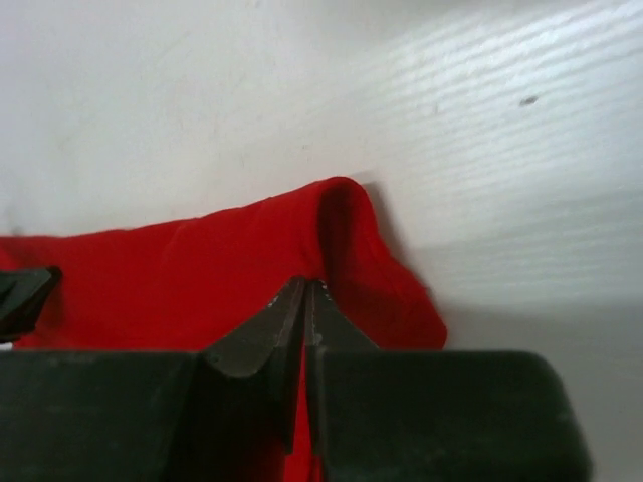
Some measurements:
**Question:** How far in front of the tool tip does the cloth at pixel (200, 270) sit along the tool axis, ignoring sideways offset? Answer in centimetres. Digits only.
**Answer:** 4.4

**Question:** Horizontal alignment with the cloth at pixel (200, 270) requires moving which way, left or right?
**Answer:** left

